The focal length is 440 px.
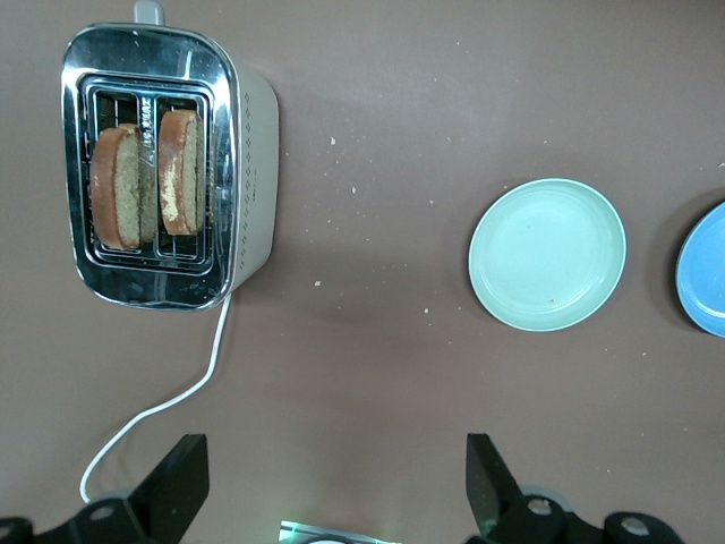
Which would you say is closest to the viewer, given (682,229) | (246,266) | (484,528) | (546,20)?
(484,528)

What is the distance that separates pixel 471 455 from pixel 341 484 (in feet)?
1.956

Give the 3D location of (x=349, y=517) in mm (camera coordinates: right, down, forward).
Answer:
(-26, 377, 684)

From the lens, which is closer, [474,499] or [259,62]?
[474,499]

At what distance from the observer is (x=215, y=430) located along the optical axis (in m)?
0.651

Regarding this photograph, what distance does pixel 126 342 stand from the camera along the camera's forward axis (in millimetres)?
620

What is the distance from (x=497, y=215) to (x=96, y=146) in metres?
0.434

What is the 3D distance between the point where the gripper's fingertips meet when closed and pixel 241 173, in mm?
297

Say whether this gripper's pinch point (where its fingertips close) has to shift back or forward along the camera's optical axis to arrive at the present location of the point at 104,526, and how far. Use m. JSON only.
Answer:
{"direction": "back", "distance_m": 0.066}

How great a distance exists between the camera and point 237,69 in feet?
1.247

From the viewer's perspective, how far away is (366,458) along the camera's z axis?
0.657 meters

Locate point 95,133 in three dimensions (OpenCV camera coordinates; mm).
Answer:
(-234, -124, 376)

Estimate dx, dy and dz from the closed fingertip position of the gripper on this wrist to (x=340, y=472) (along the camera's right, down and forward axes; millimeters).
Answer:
(-29, 234, 499)

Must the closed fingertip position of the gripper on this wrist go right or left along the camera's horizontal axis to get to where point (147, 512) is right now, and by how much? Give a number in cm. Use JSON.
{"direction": "left", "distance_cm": 4.6}

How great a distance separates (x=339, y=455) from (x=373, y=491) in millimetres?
82

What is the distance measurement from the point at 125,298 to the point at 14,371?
0.382 meters

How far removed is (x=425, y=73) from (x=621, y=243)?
1.059ft

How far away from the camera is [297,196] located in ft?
1.846

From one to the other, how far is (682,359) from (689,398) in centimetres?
6.3

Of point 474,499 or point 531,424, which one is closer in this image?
point 474,499

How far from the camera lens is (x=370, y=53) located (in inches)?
20.43

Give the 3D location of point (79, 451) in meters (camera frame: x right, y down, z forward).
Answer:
(-0.439, 0.268, 0.667)

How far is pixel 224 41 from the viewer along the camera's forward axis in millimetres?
519

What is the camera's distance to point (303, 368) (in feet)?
2.041

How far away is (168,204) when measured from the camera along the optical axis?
34.7 centimetres

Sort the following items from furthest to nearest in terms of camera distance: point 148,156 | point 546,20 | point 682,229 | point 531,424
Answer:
point 531,424, point 682,229, point 546,20, point 148,156

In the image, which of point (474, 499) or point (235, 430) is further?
point (235, 430)
